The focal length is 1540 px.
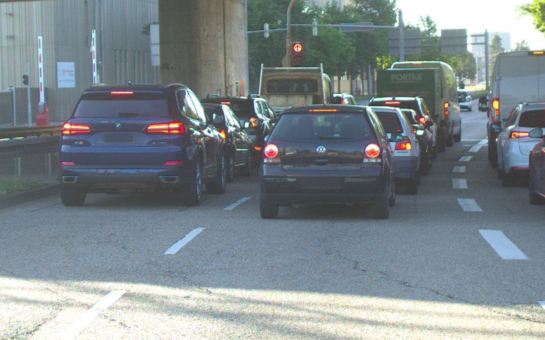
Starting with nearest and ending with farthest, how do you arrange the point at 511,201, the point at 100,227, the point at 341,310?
1. the point at 341,310
2. the point at 100,227
3. the point at 511,201

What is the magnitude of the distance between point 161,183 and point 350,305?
33.6 ft

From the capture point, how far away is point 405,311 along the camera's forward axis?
36.5 ft

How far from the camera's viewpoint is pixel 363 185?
18.9m

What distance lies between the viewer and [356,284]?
12.5 m

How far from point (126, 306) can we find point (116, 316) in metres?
0.53

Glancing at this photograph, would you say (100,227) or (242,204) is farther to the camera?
(242,204)

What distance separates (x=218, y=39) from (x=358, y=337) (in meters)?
36.8

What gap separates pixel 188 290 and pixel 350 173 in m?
7.05

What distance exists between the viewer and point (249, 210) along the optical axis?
66.5ft

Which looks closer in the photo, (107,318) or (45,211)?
(107,318)

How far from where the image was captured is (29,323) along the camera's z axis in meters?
10.3

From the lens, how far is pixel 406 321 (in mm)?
10551

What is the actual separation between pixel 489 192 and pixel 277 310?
1412 cm

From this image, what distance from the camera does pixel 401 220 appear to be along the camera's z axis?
61.9 ft

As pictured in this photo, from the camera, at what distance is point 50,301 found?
1129 cm

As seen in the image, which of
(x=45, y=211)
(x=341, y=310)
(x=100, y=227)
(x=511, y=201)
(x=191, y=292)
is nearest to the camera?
(x=341, y=310)

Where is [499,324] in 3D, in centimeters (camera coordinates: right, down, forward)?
(155, 105, 1060)

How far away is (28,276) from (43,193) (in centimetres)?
1054

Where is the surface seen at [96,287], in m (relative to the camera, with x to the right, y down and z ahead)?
(-1.39, 0.92, 12.21)

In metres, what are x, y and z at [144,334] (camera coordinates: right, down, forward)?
(-0.82, 1.05, 9.89)

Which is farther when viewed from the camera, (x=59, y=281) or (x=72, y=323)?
(x=59, y=281)

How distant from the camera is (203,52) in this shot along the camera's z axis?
4511 centimetres
